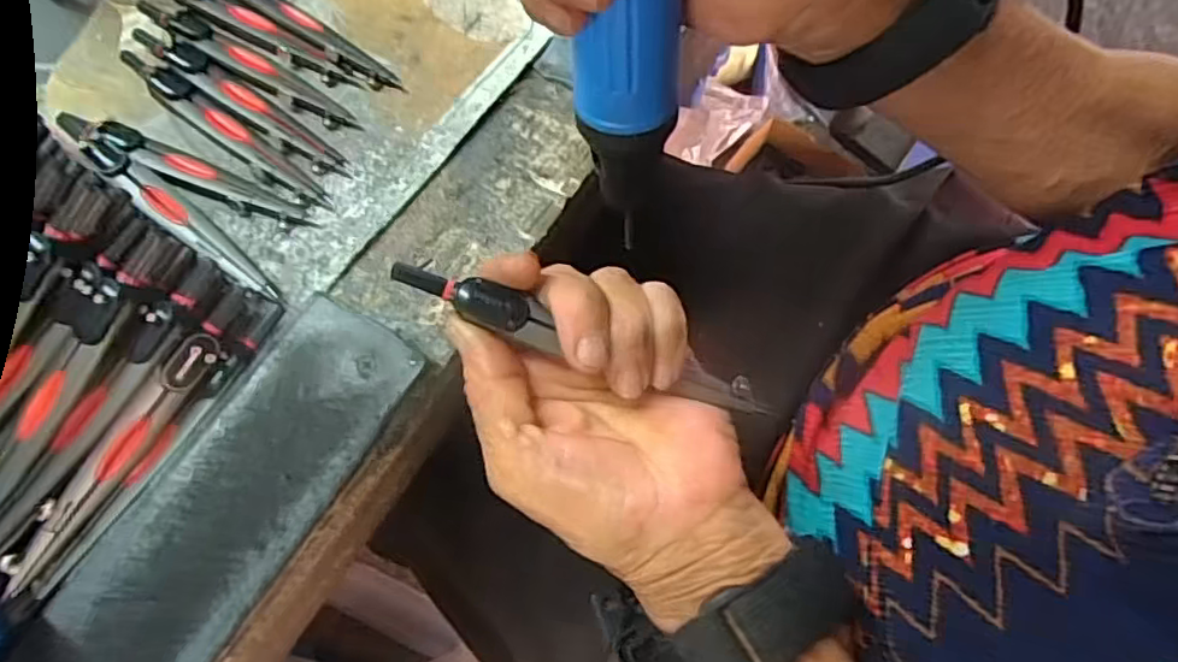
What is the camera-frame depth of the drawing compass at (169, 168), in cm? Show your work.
Edge pixels: (55, 117), (312, 223)
Physical size across the view ≈ 11.9 cm
Size in the image = √((312 − 55)² + (223 − 117)²) = 278 px
Focal length ≈ 730 px
Distance = focal length × physical size ÷ size in the image = 730 × 11.9 ÷ 278 = 31.2 cm
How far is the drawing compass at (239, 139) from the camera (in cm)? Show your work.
Edge pixels: (121, 53), (330, 203)
Physical size across the view ≈ 11.5 cm
Size in the image = √((330 − 121)² + (203 − 53)²) = 257 px
Distance = focal length × physical size ÷ size in the image = 730 × 11.5 ÷ 257 = 32.7 cm
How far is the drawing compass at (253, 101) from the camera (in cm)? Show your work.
Edge pixels: (135, 29), (348, 163)
Physical size across the view ≈ 11.4 cm
Size in the image = √((348 − 135)² + (163 − 29)²) = 252 px
Distance = focal length × physical size ÷ size in the image = 730 × 11.4 ÷ 252 = 33.0 cm
